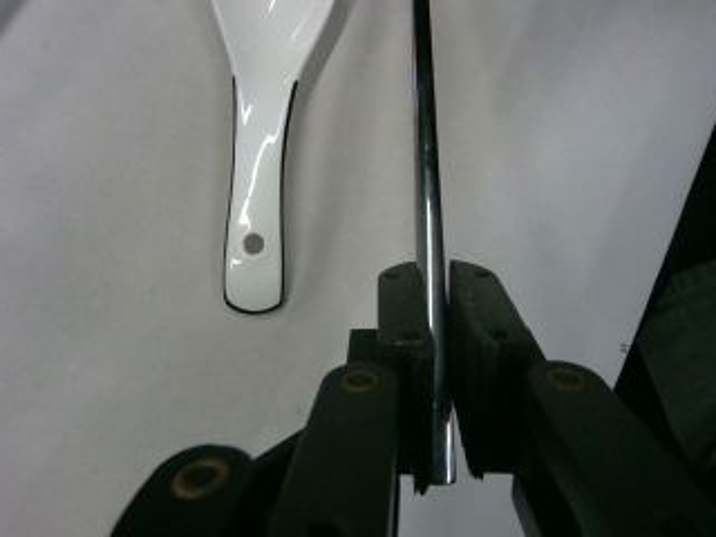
Prompt: the depth at pixel (1, 354)? (in inches) A rough figure will do.
Response: 6

Prompt: How far is the white ceramic spoon at (260, 168) from me, looking through this camera? (in inches) A rough figure will do.
Response: 6

Prompt: Compare the depth of pixel (529, 412) and pixel (251, 139). Which is farther?
Response: pixel (251, 139)

Prompt: the depth at pixel (614, 341)? (in inches) A rough figure will do.
Response: 6

Prompt: How distant is the white ceramic spoon at (260, 168) from pixel (582, 231)? (in inches) A rough figure will do.
Response: 4

Prompt: Where along the depth axis is pixel (589, 39), counting from the camera? (in inches) A rough figure will do.
Response: 7

Prompt: What is the depth value of pixel (582, 231)? (in inches) A rough figure will do.
Response: 6

Prompt: how far is pixel (589, 39) from pixel (1, 354) in real life
(in inches) A rough figure will do.
Response: 8

